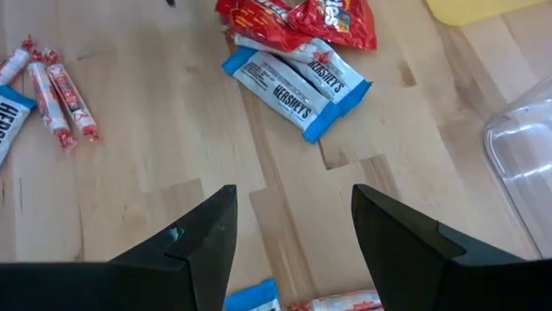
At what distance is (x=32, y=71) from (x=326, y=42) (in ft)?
0.749

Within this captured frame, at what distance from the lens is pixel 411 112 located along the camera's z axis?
0.222 m

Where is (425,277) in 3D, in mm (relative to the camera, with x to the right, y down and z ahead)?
(33, 27, 66)

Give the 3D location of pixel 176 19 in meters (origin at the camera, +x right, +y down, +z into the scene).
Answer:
(-0.082, -0.113, 0.247)

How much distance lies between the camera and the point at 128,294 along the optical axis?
0.038 meters

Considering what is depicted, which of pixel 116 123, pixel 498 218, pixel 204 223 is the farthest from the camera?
pixel 116 123

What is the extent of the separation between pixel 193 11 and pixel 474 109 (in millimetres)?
234

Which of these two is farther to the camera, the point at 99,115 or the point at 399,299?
the point at 99,115

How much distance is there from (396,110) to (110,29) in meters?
0.239

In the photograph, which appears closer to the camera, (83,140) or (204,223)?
(204,223)

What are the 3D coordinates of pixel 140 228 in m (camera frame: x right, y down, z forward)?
(-0.093, 0.050, 0.207)

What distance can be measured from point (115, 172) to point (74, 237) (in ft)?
0.167

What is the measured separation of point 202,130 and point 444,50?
0.198 m

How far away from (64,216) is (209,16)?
18.7 cm

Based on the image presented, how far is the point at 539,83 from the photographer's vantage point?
22.6 cm

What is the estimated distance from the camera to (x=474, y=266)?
0.053 meters

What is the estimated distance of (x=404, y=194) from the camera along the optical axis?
208mm

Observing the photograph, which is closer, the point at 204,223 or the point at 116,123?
the point at 204,223

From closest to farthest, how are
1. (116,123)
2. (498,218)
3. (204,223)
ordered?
(204,223), (498,218), (116,123)

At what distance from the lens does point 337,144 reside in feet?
0.715

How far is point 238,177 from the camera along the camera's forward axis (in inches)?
8.41

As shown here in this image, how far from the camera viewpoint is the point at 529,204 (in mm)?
204

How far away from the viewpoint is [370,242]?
0.301 ft
